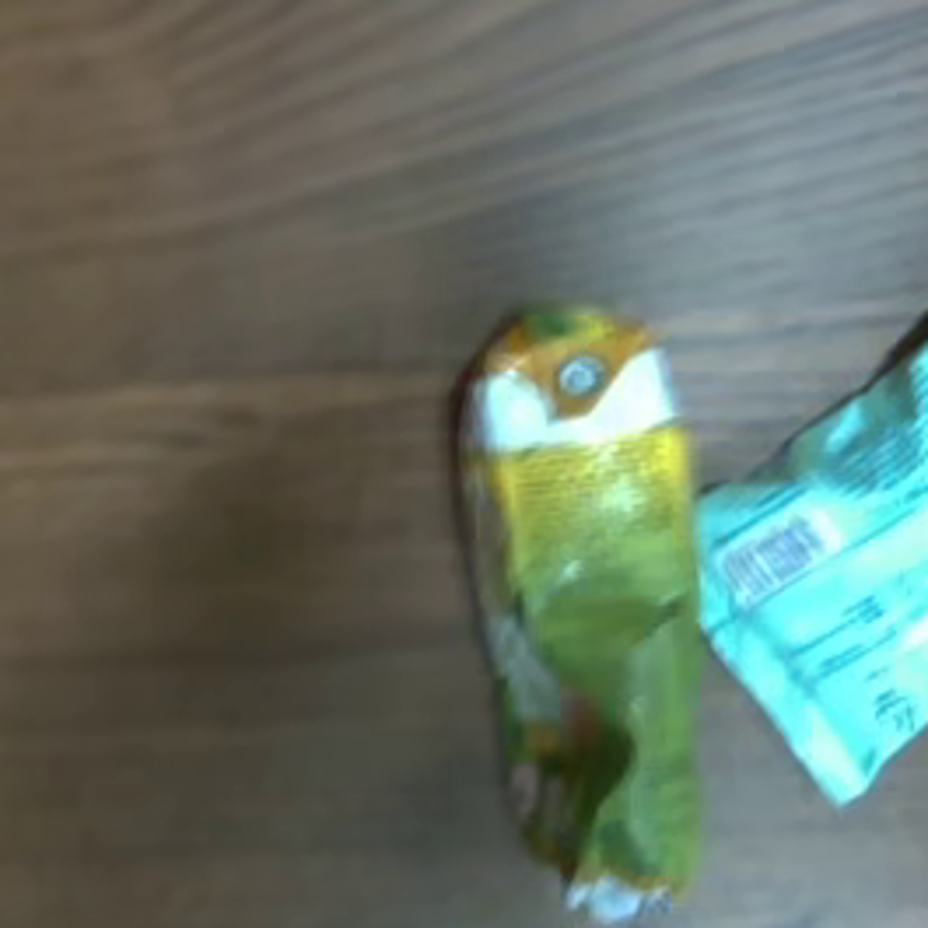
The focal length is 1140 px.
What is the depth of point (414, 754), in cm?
31.6
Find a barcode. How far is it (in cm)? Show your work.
Pixel: (779, 555)
Opposite edges: (728, 587), (814, 532)
Size in pixels = sqrt((814 - 728)^2 + (587 - 532)^2) = 102 px
Real size: about 2.5 cm
Depth = focal length * real size / size in pixels = 1140 * 2.5 / 102 = 27.9 cm
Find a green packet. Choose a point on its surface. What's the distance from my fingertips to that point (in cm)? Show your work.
Where the fingertips would meet: at (444, 903), depth: about 9.5 cm
Green packet: at (576, 442), depth: about 24.9 cm
Forward = object depth - fingertip depth = 24.9 - 9.5 = 15.4 cm
Right of the fingertips: about 2.7 cm
Down from the fingertips: about -4.6 cm
Straight-line distance = sqrt(forward^2 + right^2 + down^2) = sqrt(15.4^2 + 2.7^2 + (-4.6)^2) = 16.3 cm
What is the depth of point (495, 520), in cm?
26.0
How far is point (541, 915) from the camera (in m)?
0.319
